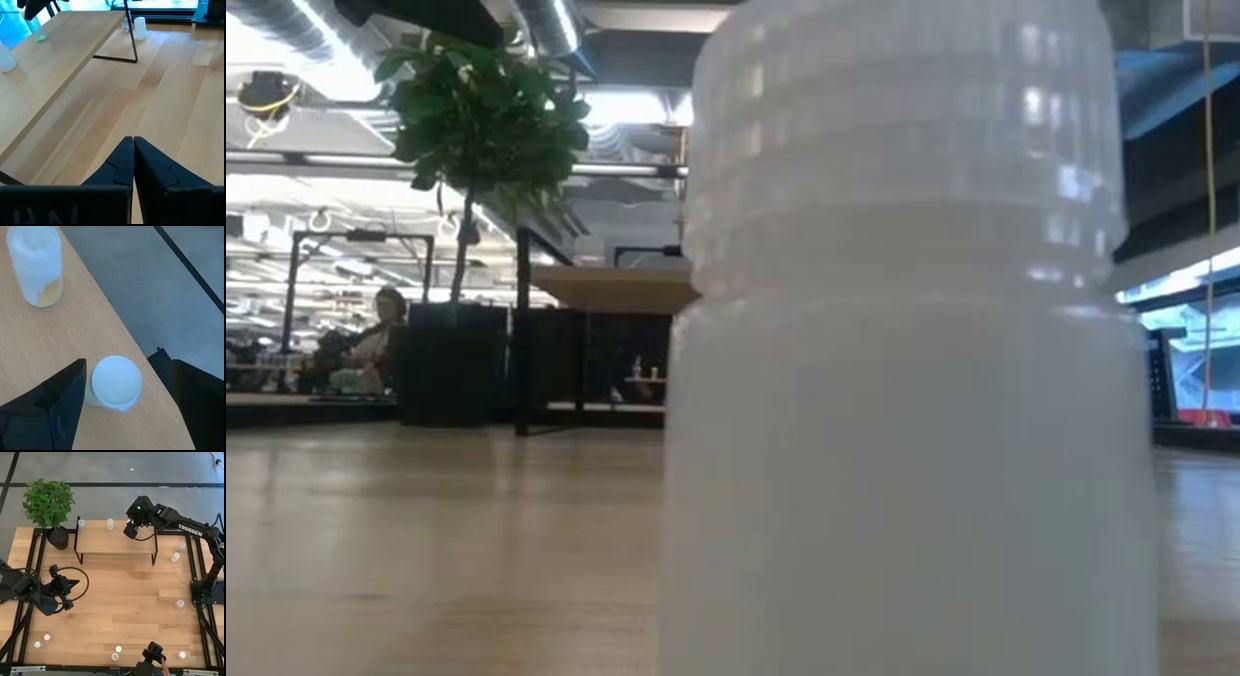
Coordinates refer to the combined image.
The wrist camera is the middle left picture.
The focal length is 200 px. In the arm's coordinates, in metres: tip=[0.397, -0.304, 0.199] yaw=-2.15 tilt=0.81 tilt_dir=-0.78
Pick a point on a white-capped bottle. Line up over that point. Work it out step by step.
White-capped bottle: at (115, 382)
Where the gripper would land: (130, 371)
Offset right in the image ≈ -0.009 m
Offset up in the image ≈ -0.007 m
Image right, in the arm's axes = (cos(yaw), sin(yaw)) = (cos(-2.15), sin(-2.15)) = (-0.547, -0.837)
Image up, in the arm's axes = (-sin(yaw), cos(yaw)) = (0.837, -0.547)
Move = offset right * image right + offset up * image up = -0.009 * (-0.547, -0.837) + (-0.007) * (0.837, -0.547) = (-0.001, 0.011) m
Target = tip + move = (0.397, -0.304) + (-0.001, 0.011) = (0.396, -0.293) m
Length of the move = sqrt((-0.001)^2 + 0.011^2) = 0.011 m
Lined up before moving (within 0.02 m)? 0.011 < 0.02, so yes
